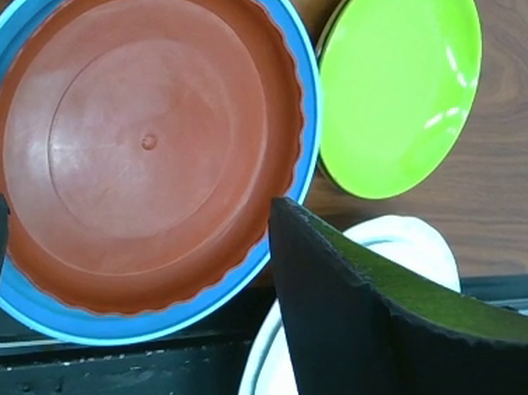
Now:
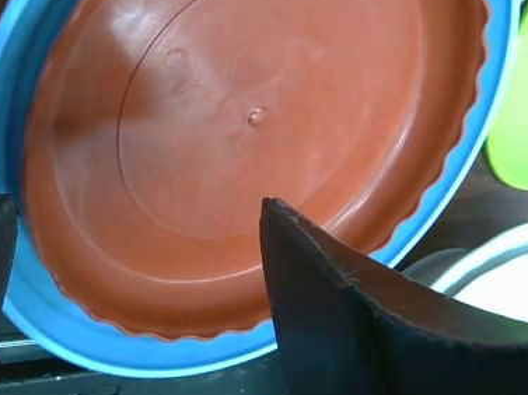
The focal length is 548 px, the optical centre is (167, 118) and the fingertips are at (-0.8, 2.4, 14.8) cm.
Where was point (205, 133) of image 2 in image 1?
[112, 154]
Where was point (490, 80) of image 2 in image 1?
[310, 108]
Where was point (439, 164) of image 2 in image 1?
[290, 172]
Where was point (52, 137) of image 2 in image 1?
[3, 159]
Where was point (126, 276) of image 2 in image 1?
[62, 265]
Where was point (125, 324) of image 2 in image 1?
[64, 298]
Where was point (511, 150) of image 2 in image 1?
[350, 165]
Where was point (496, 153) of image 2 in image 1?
[337, 166]
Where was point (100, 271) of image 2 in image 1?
[43, 260]
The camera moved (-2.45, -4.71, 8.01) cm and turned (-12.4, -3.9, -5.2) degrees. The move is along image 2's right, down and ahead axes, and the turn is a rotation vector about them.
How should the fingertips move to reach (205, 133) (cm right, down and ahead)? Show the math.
Same point in image 1: (112, 154)
Lens distortion: small
With the camera's turn undone = (112, 154) rotated by (12.4, 3.9, 5.2) degrees = (152, 31)
Parallax in y = 31 − 133 = -102 px
Pixels from centre = 31 − 118 = -87 px
Depth = (focal length × move down − pixels from centre × move ahead) ÷ parallax = (548 × (-4.71) − (-87) × 8.01) ÷ (-102) = (-2581.08 − (-696.87)) ÷ (-102) = -1884.21 ÷ (-102) = 18.5 cm
Right of the camera = (x − centre x) × depth ÷ focal length = (205 − 167) × 18.5 ÷ 548 = 1.3 cm
Down from the camera = (y − centre y) × depth ÷ focal length = (133 − 118) × 18.5 ÷ 548 = 0.5 cm
Offset = (right, down, depth) − fingertips = (1.3, 0.5, 18.5) − (-0.8, 2.4, 14.8) = (2.1, -1.9, 3.7) cm
If I closed now, would that point be between the fingertips? no
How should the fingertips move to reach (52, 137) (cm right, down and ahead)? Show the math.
Same point in image 1: (3, 159)
Lens distortion: small
With the camera's turn undone = (3, 159) rotated by (12.4, 3.9, 5.2) degrees = (44, 27)
Parallax in y = 27 − 137 = -110 px
Pixels from centre = 27 − 118 = -91 px
Depth = (focal length × move down − pixels from centre × move ahead) ÷ parallax = (548 × (-4.71) − (-91) × 8.01) ÷ (-110) = (-2581.08 − (-728.91)) ÷ (-110) = -1852.17 ÷ (-110) = 16.8 cm
Right of the camera = (x − centre x) × depth ÷ focal length = (52 − 167) × 16.8 ÷ 548 = -3.5 cm
Down from the camera = (y − centre y) × depth ÷ focal length = (137 − 118) × 16.8 ÷ 548 = 0.6 cm
Offset = (right, down, depth) − fingertips = (-3.5, 0.6, 16.8) − (-0.8, 2.4, 14.8) = (-2.7, -1.8, 2.0) cm
If I closed now, would that point be between the fingertips? no
